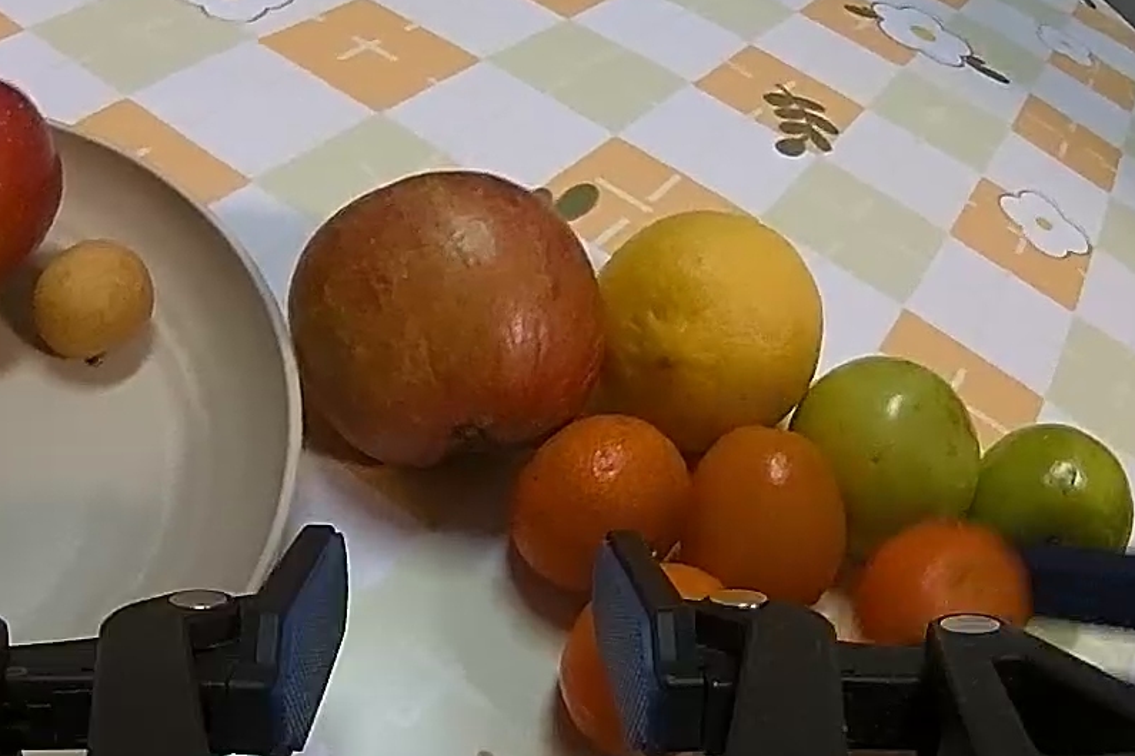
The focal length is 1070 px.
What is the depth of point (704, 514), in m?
0.209
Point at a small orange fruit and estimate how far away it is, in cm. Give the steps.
Pixel: (610, 472)
Opposite edges: (512, 542), (682, 455)
Apparent span = sqrt((682 - 512)^2 + (542 - 455)^2) = 191 px
Physical span ≈ 3.8 cm
Depth = focal length * physical span / apparent span = 1070 * 3.8 / 191 = 21.3 cm
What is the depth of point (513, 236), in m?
0.215
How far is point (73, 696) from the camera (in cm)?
9.4
